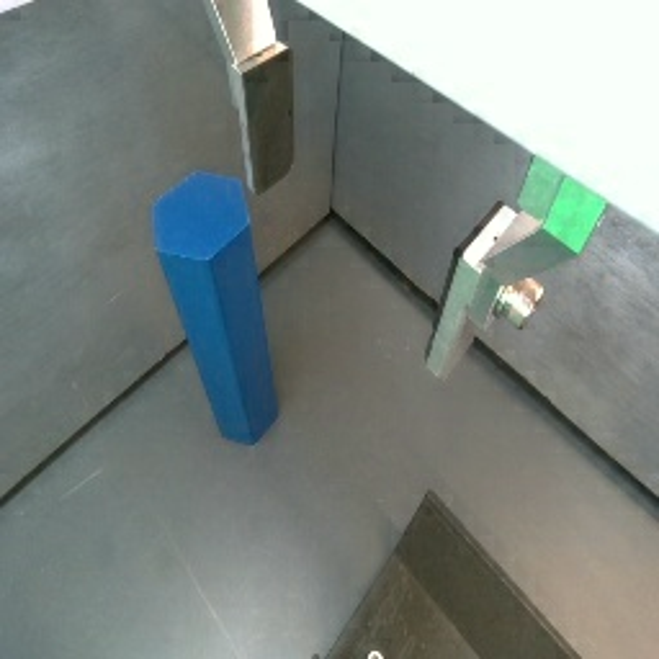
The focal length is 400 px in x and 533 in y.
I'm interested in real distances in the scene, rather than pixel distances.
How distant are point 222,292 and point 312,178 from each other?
22.0 centimetres

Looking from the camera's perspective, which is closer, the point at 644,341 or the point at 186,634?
the point at 186,634

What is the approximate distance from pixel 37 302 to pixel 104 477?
0.11m

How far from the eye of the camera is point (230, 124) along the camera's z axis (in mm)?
349

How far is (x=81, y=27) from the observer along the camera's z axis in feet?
0.95

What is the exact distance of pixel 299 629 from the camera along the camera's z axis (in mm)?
250

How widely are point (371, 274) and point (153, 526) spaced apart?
9.54 inches

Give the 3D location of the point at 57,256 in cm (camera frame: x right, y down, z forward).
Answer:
(-19.2, -4.2, 29.0)

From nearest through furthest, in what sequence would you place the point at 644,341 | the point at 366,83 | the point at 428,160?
1. the point at 644,341
2. the point at 428,160
3. the point at 366,83

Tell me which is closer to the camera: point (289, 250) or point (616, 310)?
point (616, 310)

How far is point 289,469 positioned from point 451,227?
8.06 inches

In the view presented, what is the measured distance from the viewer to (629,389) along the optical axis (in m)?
0.28

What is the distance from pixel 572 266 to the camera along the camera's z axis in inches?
11.90

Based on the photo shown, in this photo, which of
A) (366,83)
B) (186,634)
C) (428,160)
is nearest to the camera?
(186,634)

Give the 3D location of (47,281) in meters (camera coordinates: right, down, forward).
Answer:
(-0.197, -0.027, 0.287)

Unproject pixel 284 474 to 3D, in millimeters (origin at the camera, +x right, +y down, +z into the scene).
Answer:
(-27, 78, 295)

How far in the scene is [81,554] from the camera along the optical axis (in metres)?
0.27

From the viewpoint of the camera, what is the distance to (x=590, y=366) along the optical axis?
0.30 m

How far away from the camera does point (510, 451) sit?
11.90 inches

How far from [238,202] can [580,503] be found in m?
0.28

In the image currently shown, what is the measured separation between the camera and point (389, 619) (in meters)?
0.25

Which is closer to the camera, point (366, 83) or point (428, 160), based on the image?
point (428, 160)

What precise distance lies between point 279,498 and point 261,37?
228 mm
